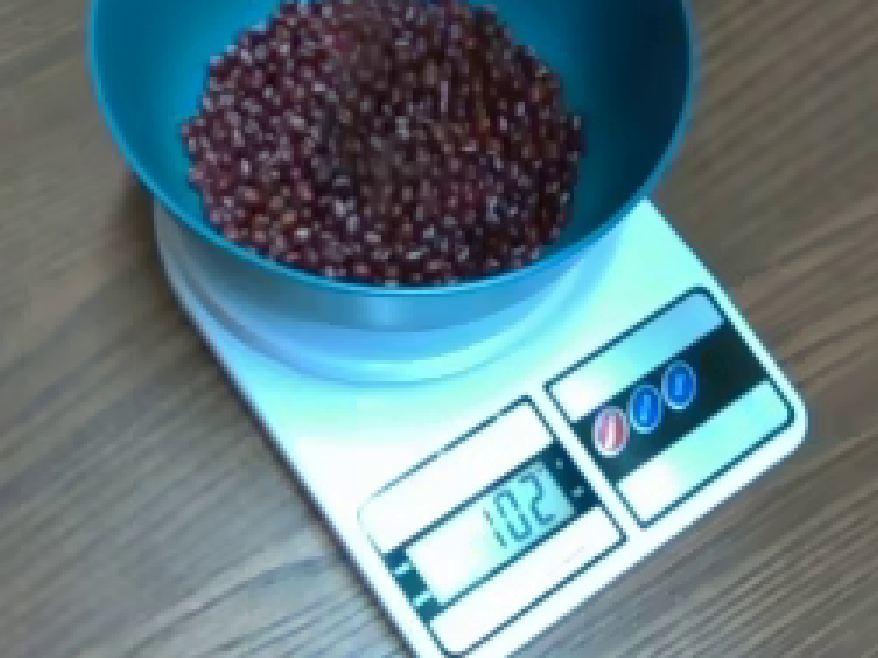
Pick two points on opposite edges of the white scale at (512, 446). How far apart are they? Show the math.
Actual size ≈ 14.9 cm
Edges: (290, 462), (660, 216)
Apparent size = √((660 − 290)² + (462 − 216)²) = 444 px
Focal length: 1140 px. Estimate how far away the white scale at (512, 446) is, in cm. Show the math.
Distance from the camera = focal length × actual size / apparent size = 1140 × 14.9 / 444 = 38.3 cm
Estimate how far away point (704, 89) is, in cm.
43.9
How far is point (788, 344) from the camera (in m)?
0.40
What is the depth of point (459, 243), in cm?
34.4
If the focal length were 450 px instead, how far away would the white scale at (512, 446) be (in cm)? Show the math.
Distance from the camera = focal length × actual size / apparent size = 450 × 14.9 / 444 = 15.1 cm
